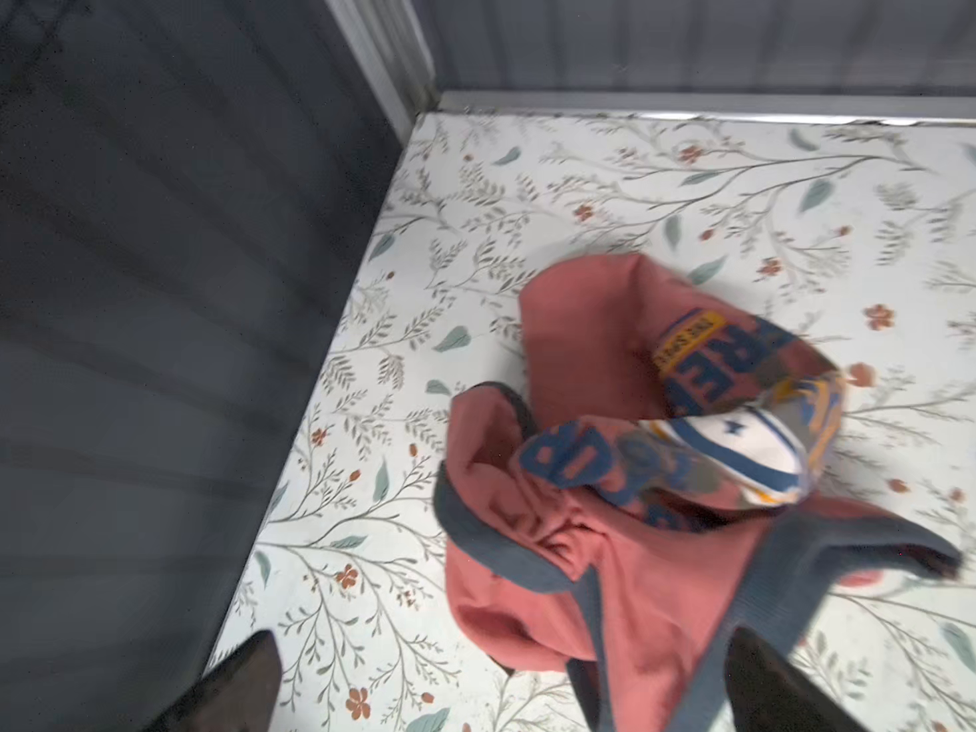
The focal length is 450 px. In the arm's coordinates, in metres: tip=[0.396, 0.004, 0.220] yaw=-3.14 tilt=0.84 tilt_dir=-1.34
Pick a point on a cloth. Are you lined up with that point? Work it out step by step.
Cloth: at (627, 544)
Going straight down, the gripper lands at: (561, 612)
Error right in the picture: about 0.031 m
Error up in the picture: about 0.026 m
Picture right, in the arm's axes = (cos(yaw), sin(yaw)) = (cos(-3.14), sin(-3.14)) = (-1.000, -0.002)
Picture up, in the arm's axes = (-sin(yaw), cos(yaw)) = (0.002, -1.000)
Move = error right * picture right + error up * picture up = 0.031 * (-1.000, -0.002) + 0.026 * (0.002, -1.000) = (-0.031, -0.026) m
Target = tip + move = (0.396, 0.004) + (-0.031, -0.026) = (0.365, -0.022) m
Length of the move = sqrt((-0.031)^2 + (-0.026)^2) = 0.040 m
Lined up (within 0.02 m)? 0.040 >= 0.02, so no
